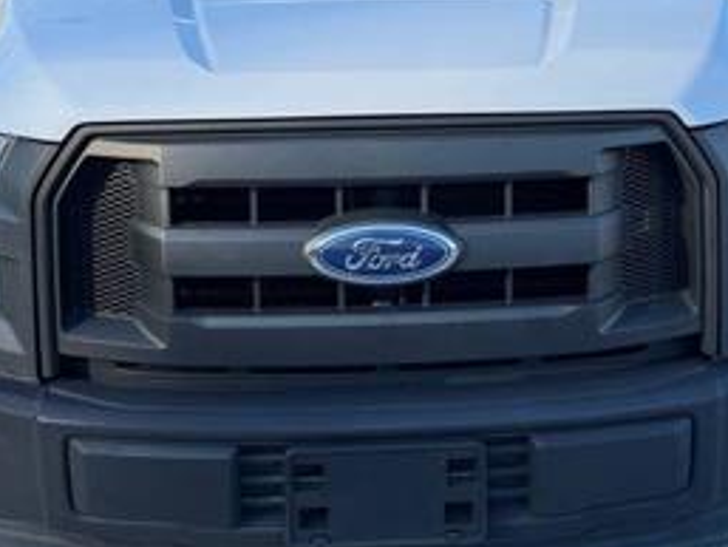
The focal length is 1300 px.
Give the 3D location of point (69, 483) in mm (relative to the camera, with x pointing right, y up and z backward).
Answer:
(-510, -359, -2338)

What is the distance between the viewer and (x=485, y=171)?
87.3 inches

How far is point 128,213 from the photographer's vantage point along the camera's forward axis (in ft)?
7.60

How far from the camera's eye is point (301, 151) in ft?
7.25

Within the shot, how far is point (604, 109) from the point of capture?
2.25 m

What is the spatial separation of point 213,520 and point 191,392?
221 mm

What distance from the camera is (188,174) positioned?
87.8 inches

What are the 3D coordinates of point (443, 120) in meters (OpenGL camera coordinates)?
(0.14, 0.26, -2.21)

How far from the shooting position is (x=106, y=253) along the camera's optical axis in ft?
7.71

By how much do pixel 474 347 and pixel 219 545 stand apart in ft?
1.86

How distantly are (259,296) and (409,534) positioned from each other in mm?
484

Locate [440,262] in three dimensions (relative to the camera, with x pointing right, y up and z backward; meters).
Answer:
(0.13, 0.02, -2.23)

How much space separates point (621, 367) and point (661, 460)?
178 mm

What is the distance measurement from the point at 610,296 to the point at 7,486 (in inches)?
44.2

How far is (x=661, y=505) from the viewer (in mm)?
2354

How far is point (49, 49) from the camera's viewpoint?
245 centimetres

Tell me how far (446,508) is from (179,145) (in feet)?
2.54

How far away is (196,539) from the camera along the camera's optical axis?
2.35 meters
